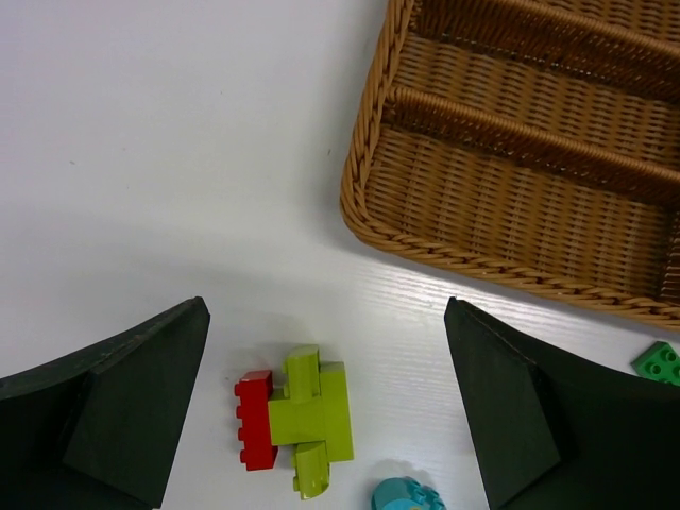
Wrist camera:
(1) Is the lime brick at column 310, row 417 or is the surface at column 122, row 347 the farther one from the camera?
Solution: the lime brick at column 310, row 417
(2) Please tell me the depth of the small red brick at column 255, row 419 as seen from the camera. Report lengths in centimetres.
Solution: 29.3 cm
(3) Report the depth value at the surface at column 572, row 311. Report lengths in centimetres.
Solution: 33.5 cm
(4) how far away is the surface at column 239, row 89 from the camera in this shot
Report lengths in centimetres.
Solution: 33.5 cm
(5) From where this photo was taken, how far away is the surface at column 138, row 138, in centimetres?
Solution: 33.1 cm
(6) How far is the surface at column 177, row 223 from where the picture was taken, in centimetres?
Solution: 32.9 cm
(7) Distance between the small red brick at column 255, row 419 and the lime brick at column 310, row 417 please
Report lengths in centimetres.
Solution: 3.9 cm
